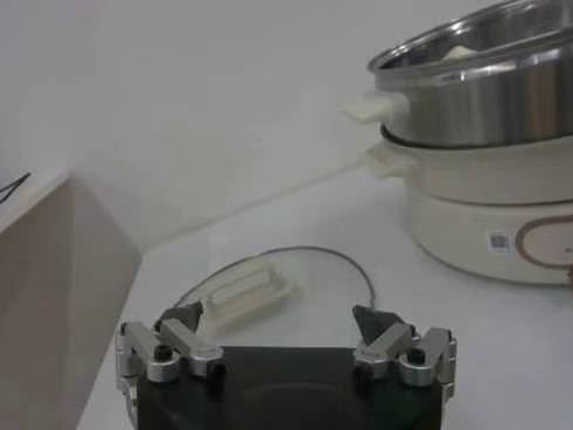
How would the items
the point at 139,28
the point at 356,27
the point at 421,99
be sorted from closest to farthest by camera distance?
the point at 421,99 → the point at 139,28 → the point at 356,27

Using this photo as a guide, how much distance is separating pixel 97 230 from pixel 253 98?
1.300ft

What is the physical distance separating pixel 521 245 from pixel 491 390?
123 millimetres

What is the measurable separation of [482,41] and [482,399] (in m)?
0.407

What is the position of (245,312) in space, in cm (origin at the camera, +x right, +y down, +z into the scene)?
(-4.6, 10.7, 42.0)

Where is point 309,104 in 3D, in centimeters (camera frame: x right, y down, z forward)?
(4.1, -20.0, 70.0)

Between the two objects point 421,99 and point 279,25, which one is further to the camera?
point 279,25

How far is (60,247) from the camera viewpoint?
2.398 feet

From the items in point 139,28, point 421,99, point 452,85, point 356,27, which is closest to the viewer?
point 452,85

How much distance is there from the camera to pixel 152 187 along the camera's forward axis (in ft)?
2.348

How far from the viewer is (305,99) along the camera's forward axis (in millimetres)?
694

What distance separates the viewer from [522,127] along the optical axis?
289 mm

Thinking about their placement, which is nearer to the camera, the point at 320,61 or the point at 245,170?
the point at 320,61

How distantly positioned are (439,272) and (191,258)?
0.394 metres

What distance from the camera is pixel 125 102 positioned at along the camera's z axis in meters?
0.650

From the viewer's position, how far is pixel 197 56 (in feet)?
2.096

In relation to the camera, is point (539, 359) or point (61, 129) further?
point (61, 129)

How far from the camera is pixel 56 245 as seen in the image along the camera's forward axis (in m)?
0.729

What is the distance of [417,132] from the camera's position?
0.352m

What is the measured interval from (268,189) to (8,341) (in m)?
0.657

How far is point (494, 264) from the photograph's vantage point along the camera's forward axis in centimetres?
36.6

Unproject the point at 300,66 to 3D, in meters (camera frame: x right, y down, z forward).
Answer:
(0.023, -0.259, 0.670)

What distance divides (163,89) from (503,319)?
1.941ft
